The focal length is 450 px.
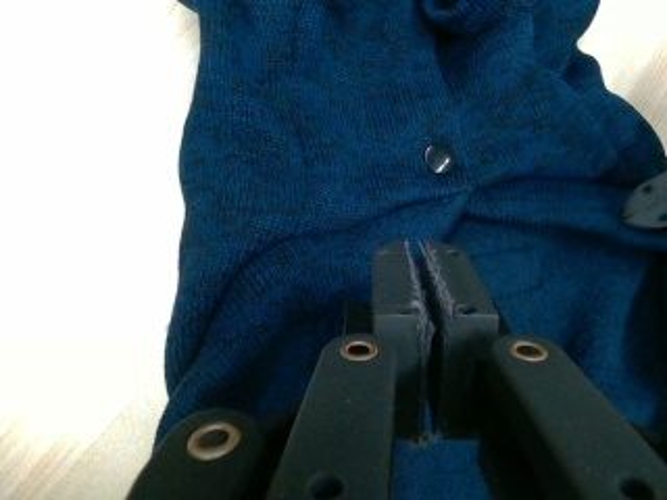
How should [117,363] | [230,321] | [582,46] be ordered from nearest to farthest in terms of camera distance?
1. [230,321]
2. [117,363]
3. [582,46]

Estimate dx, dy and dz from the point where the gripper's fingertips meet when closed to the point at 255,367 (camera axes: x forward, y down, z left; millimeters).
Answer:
(39, 32, 46)

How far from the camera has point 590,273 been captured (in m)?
0.174

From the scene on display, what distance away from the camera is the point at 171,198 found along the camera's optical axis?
0.183 m

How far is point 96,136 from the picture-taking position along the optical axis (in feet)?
0.611

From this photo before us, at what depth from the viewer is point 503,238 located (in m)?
0.174

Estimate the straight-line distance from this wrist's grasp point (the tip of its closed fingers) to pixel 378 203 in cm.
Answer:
6.2

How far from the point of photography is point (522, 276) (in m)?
0.173

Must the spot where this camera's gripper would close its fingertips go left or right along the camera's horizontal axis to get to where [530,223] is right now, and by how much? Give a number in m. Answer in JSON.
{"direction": "right", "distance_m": 0.056}

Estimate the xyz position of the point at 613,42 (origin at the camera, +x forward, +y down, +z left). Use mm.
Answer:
(204, -100, -135)

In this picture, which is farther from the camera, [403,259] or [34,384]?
[34,384]

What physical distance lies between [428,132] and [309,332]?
0.090 metres

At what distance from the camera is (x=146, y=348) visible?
0.172 meters

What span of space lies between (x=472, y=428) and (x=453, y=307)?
0.89 inches

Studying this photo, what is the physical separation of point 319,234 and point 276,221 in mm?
16

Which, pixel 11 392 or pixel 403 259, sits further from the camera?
pixel 11 392

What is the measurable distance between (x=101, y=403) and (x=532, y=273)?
0.169 metres

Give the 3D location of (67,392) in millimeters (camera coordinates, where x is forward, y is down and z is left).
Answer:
(169, 51, 94)

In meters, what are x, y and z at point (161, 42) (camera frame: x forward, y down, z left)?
(0.195, -0.087, 0.071)

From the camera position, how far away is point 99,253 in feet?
0.584

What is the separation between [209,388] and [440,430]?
81 mm

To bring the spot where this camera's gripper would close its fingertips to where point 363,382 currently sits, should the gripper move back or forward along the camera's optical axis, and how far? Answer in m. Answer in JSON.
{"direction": "back", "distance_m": 0.045}

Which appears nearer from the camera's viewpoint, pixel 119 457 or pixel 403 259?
pixel 403 259

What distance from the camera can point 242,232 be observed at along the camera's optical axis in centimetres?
15.7

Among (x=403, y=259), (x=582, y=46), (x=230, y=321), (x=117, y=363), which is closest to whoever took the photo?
(x=403, y=259)

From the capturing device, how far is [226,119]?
172 millimetres

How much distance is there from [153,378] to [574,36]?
0.219 metres
